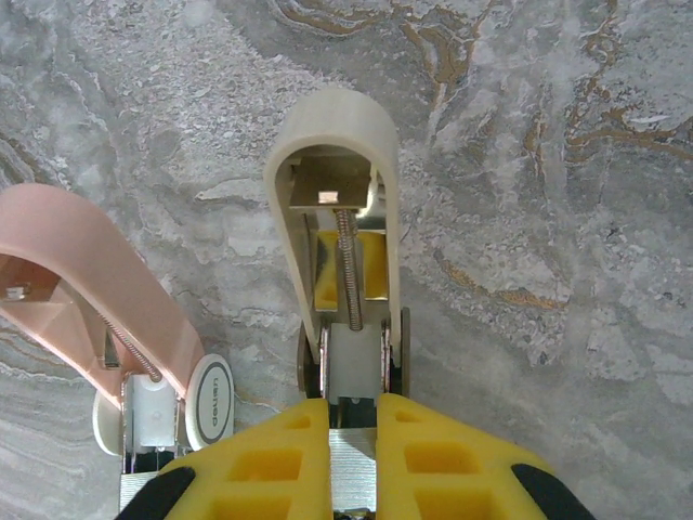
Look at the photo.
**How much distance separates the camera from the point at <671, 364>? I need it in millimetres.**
114

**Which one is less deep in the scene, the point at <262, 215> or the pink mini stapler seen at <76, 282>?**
pink mini stapler seen at <76, 282>

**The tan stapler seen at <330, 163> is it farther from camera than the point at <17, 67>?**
no

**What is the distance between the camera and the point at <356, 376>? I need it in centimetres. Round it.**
10

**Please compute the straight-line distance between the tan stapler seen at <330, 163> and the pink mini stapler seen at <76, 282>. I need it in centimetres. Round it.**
5

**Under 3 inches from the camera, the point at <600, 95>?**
no

